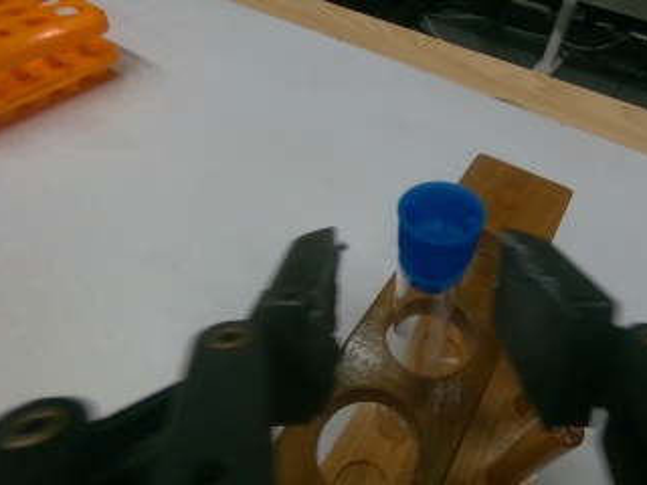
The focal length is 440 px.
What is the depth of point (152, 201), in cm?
25.0
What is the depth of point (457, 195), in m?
0.07
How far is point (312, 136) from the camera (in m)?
0.29
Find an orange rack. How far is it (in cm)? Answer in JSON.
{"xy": [29, 55], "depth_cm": 26.9}
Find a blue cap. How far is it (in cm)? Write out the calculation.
Pixel: (441, 209)
Edge pixels: (441, 182), (441, 289)
Apparent size = 289 − 182 = 107 px
Real size ≈ 1.8 cm
Depth = focal length × real size ÷ apparent size = 440 × 1.8 ÷ 107 = 7.4 cm
